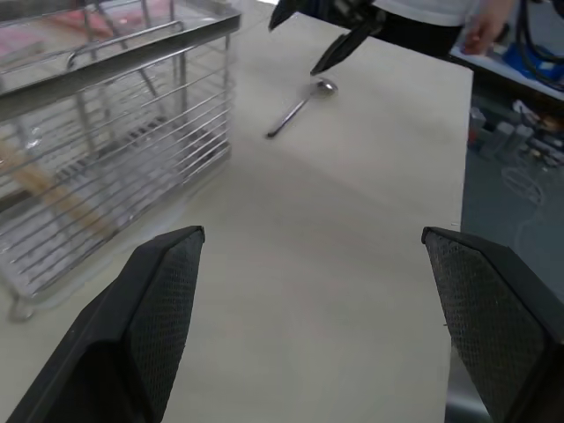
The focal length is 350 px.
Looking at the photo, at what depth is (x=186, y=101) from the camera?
241 millimetres

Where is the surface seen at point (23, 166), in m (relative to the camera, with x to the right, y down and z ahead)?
(-0.132, -0.023, 0.175)

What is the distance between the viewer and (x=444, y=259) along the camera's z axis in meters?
0.09

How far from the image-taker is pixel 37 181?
190 mm

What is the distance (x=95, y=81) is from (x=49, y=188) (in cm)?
7.4

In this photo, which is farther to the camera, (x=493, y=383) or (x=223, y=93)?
(x=223, y=93)

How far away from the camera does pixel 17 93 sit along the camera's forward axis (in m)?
0.13

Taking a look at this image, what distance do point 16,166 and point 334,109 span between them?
1.172ft

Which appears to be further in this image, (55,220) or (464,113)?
(464,113)

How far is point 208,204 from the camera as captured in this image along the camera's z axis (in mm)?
303

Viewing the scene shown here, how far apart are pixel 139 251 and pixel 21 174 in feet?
0.51

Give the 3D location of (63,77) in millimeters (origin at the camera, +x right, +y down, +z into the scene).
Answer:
(-94, -58, 148)

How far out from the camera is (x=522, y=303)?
6.2 cm

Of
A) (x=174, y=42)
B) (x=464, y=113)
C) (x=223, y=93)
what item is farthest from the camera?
(x=464, y=113)

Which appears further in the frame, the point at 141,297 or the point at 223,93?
the point at 223,93

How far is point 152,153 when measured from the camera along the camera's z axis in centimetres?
25.3

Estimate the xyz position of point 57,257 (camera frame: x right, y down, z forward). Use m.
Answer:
(-0.149, 0.030, 0.228)

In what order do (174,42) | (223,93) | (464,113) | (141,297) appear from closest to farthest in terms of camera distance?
1. (141,297)
2. (174,42)
3. (223,93)
4. (464,113)

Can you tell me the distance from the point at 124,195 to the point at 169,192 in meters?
0.04

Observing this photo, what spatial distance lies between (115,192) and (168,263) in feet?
0.63

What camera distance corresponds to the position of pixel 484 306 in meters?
0.07

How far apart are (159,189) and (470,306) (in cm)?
24.3

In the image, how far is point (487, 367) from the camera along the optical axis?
71 millimetres
